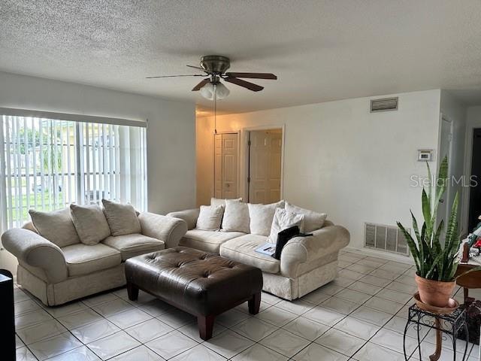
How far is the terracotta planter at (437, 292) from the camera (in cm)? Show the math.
Edge pixels: (415, 278), (455, 285)
Actual size ≈ 24.2 cm
Size in pixels = √((455 − 415)² + (285 − 278)²) = 41 px
Focal length ≈ 320 px
Distance = focal length × actual size ÷ size in pixels = 320 × 24.2 ÷ 41 = 188.9 cm
